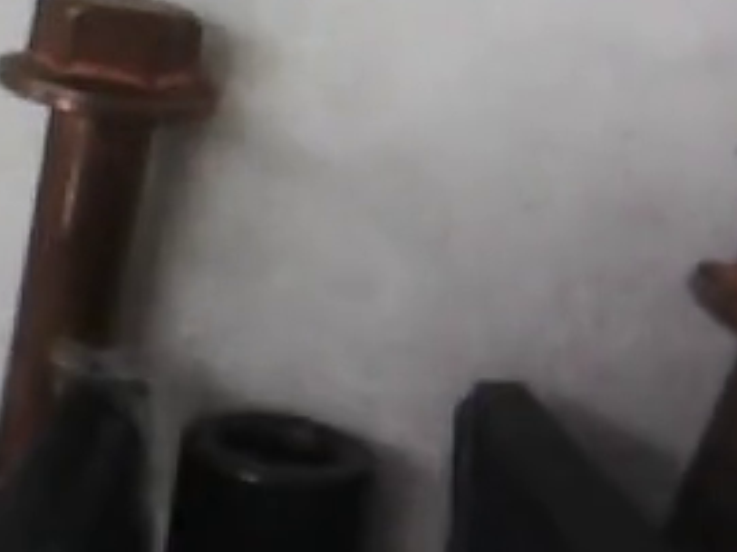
how far point <561, 142> from point <420, 278>
Measure in cm. No need to be exact. Leave out the unit.
2
How far is point <251, 129> located from point <469, 131>? Measure in cm. No need to be exact. Leave out the unit.
2
From the camera, how far is point <180, 36>? Measure in cm. No need to be exact. Leave out the unit.
12
Depth of point <420, 278> from the viewer? Measure in cm. No need to be exact. Leave out the unit.
12
In this picture, how far from the camera is point <384, 210>? Measure in cm. No need to be exact. Leave out the unit.
12
